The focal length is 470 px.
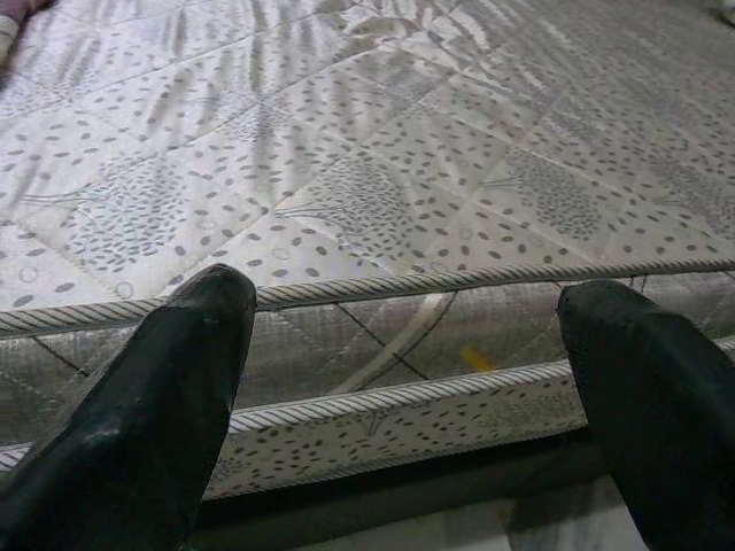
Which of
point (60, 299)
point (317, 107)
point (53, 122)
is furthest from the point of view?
point (317, 107)

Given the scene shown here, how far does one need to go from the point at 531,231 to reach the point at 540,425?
0.186 m

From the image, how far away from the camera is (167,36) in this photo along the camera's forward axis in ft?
1.484

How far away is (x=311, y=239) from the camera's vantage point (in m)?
0.293

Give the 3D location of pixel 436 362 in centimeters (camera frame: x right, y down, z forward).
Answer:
(4.3, 5.7, 29.4)

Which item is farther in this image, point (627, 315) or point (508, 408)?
point (508, 408)

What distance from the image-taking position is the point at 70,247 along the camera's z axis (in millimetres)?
259

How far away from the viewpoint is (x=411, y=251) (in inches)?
11.82

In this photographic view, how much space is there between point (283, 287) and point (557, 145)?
30.0 centimetres

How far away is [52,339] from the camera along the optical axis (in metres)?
0.225

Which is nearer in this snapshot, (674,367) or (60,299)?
(674,367)

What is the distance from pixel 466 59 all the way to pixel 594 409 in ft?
1.697

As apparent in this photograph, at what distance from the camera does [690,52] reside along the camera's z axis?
687mm

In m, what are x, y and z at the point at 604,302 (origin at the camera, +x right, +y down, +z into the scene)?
(0.044, 0.006, 0.087)

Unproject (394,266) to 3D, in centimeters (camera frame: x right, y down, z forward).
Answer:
(1.6, -0.3, 28.9)

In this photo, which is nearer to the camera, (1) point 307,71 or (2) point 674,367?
(2) point 674,367

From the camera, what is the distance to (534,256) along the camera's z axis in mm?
318

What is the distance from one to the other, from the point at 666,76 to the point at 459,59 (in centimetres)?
28.9

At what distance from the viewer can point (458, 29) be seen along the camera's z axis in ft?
1.920

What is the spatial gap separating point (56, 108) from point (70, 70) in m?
0.059

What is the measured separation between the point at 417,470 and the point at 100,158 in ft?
1.174

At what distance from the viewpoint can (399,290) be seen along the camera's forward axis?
10.85 inches

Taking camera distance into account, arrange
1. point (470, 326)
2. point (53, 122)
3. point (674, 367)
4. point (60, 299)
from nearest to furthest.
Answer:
point (674, 367) < point (60, 299) < point (470, 326) < point (53, 122)
